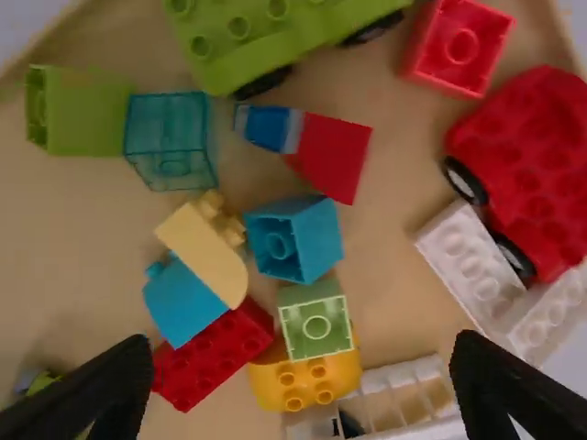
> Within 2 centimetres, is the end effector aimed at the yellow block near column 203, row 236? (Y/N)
N.
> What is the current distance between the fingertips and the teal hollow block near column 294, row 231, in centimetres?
6.4
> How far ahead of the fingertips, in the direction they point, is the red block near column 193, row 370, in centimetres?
5.7
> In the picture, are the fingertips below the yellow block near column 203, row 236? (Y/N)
Y.
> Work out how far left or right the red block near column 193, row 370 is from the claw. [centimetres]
left 5.4
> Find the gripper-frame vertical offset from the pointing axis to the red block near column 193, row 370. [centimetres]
down 7.1
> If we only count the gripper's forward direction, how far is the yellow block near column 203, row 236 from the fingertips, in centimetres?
6.2
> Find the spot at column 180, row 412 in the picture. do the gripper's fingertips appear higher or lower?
Higher.
